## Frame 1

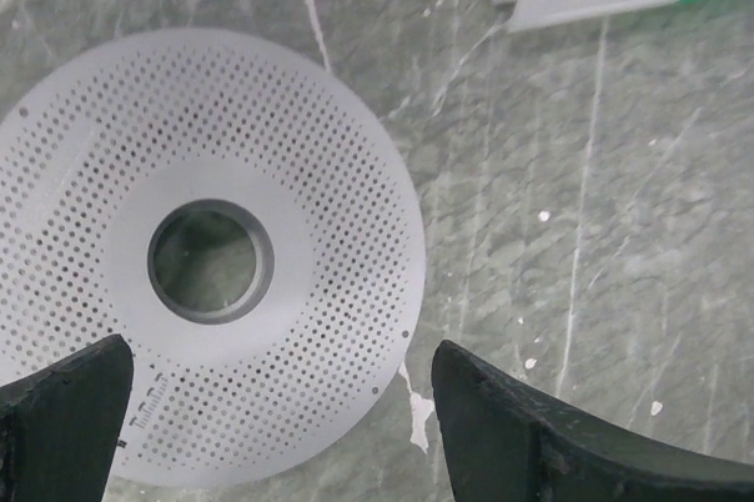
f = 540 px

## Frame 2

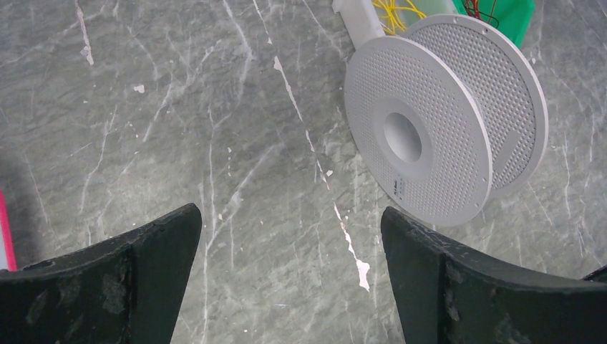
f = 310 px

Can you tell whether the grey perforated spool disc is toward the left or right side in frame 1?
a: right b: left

b

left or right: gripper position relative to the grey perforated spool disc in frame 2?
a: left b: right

a

